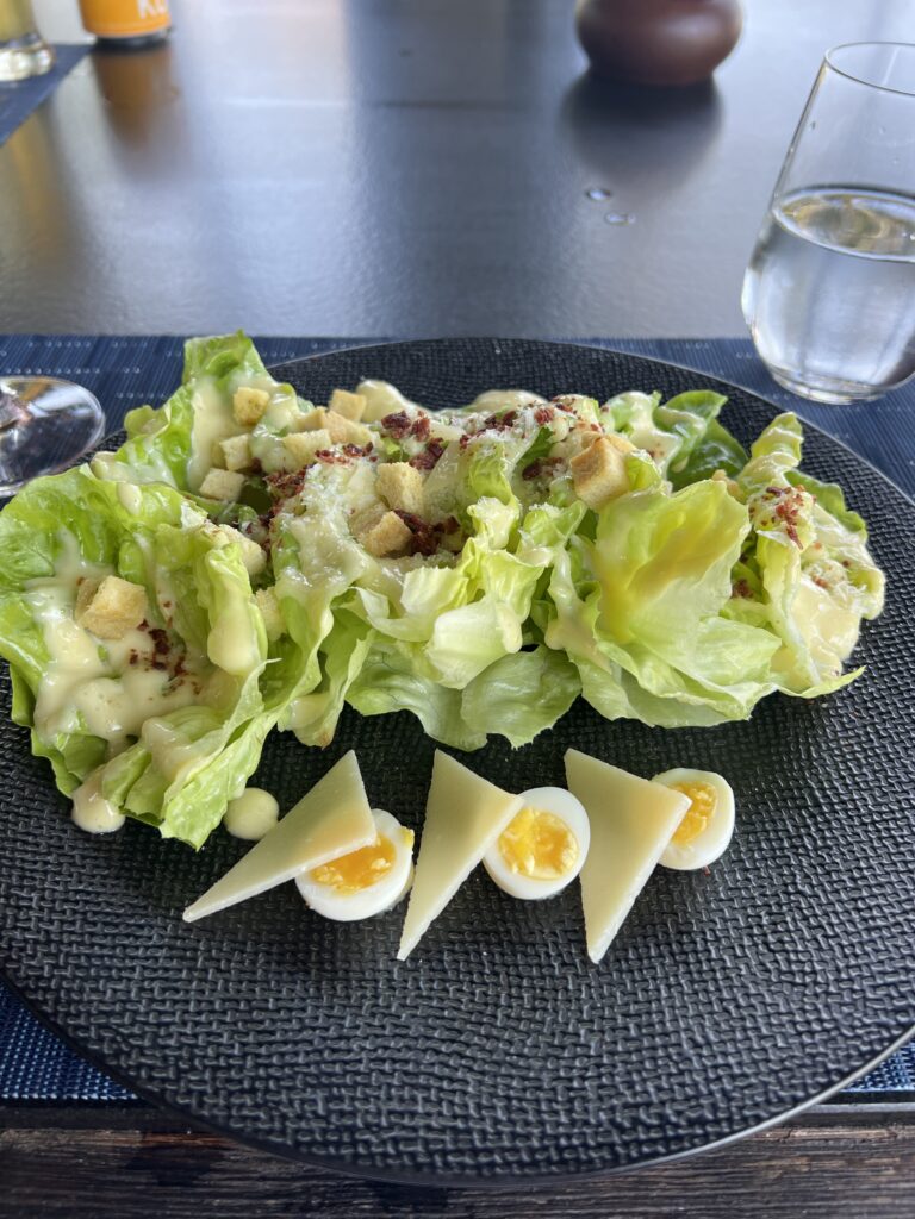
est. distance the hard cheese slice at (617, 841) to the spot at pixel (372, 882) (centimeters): 7.2
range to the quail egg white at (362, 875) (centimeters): 38.1
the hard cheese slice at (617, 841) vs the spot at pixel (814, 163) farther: spot at pixel (814, 163)
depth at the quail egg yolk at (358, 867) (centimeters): 38.2
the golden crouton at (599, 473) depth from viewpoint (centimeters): 41.9
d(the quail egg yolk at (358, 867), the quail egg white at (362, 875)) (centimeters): 0.3
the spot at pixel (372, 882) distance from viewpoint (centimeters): 38.0
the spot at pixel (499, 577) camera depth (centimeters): 40.9
